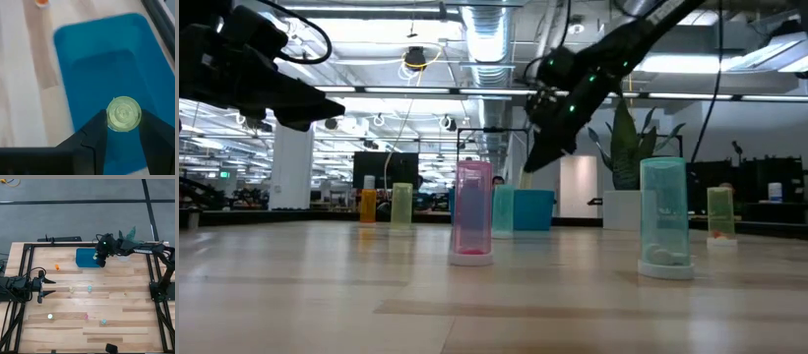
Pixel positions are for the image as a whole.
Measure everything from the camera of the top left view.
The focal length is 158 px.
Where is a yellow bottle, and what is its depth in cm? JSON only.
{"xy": [123, 114], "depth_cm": 10.0}
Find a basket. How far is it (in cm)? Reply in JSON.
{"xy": [98, 58], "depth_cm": 26.4}
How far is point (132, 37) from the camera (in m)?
0.253
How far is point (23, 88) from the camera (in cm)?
24.0
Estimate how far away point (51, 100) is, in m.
0.236
